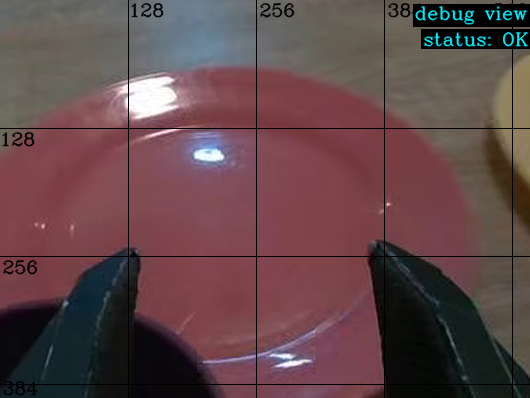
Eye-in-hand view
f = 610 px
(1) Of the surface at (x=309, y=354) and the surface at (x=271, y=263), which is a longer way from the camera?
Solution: surface at (x=271, y=263)
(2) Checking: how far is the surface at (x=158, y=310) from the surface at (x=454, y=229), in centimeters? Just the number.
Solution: 11.8
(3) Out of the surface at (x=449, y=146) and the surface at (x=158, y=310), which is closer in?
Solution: surface at (x=158, y=310)
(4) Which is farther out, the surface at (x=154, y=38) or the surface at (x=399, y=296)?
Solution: surface at (x=154, y=38)
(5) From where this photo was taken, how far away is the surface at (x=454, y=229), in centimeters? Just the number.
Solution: 24.4
